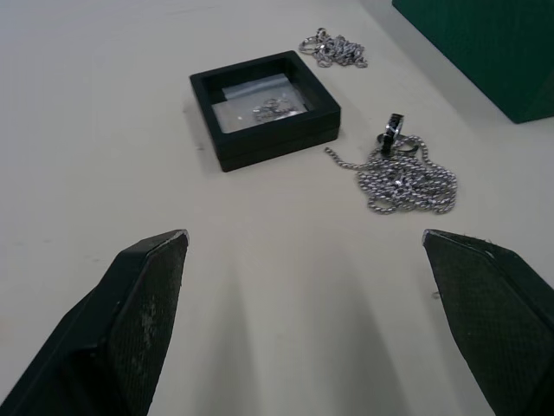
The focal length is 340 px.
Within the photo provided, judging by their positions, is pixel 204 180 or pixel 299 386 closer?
pixel 299 386

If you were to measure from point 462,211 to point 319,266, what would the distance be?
2.72 inches

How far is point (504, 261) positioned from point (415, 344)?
2.27 inches

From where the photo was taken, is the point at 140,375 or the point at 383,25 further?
the point at 383,25

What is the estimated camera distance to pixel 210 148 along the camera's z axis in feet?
0.63

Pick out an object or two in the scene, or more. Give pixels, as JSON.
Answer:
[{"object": "dark ring", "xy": [392, 133]}, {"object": "smaller chain", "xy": [333, 48]}]

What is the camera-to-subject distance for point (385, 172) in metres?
0.17

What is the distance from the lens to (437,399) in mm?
104

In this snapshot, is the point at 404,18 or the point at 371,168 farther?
the point at 404,18

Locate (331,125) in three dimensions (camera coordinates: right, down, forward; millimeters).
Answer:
(28, -43, 178)

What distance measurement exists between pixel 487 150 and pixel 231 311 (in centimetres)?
14.9

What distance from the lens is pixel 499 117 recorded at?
7.40 inches

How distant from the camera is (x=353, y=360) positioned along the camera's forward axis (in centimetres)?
11.5

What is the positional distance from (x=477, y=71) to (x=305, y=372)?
19.7 centimetres

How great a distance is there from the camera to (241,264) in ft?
0.47

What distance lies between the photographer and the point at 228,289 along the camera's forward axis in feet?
0.45

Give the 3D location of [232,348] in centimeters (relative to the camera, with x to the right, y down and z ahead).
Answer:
(-1.6, 5.0, 12.1)

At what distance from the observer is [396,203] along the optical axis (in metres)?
0.15
